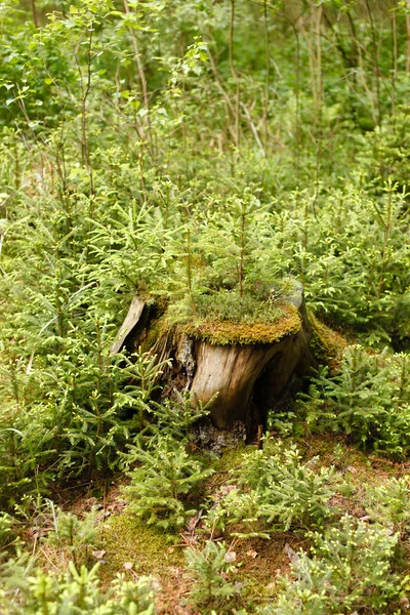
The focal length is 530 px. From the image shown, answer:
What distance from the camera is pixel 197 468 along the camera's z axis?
157 inches

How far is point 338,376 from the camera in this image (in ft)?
15.5

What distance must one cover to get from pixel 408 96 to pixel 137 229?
660cm

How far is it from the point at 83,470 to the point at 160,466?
0.83 metres

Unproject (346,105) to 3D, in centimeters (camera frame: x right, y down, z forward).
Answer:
(283, -404, 1066)

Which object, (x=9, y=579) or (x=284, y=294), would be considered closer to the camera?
(x=9, y=579)

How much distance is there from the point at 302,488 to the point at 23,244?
3954 mm

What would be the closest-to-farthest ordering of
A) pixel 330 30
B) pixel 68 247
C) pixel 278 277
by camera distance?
pixel 278 277
pixel 68 247
pixel 330 30

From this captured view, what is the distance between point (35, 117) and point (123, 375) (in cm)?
610

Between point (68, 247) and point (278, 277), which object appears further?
point (68, 247)

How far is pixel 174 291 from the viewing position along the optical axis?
4461 mm

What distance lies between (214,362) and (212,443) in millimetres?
737

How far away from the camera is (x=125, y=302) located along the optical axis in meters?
4.98

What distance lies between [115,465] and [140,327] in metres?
1.19

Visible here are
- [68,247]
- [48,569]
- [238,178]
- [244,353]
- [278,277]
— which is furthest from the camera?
[238,178]

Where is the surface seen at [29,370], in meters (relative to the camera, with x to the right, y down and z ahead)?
(-1.46, 0.52, 4.45)

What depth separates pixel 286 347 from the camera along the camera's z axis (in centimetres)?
433

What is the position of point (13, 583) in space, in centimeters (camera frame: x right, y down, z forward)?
(-104, 150, 290)

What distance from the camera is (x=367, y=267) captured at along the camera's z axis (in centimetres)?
577

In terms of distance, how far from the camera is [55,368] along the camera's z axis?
4363 millimetres

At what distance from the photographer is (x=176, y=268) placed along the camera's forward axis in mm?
4637

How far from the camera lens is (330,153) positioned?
8.80 m

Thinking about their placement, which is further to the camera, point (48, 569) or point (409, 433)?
point (409, 433)
